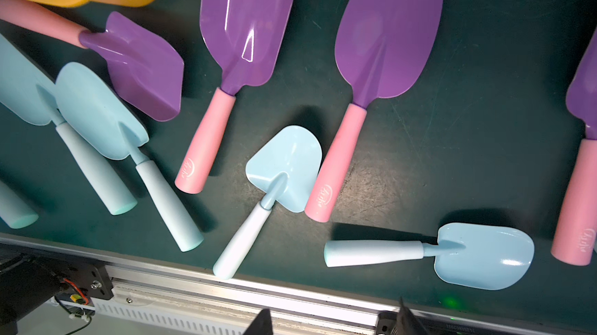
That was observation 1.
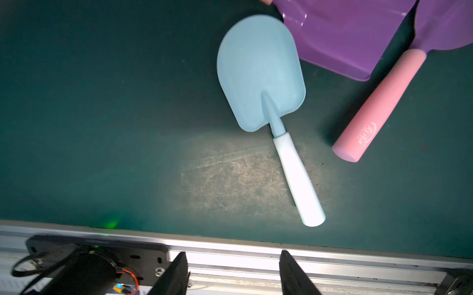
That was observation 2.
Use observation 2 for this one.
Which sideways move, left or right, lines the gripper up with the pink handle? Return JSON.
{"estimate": "right"}
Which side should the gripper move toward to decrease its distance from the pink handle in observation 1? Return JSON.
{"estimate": "right"}
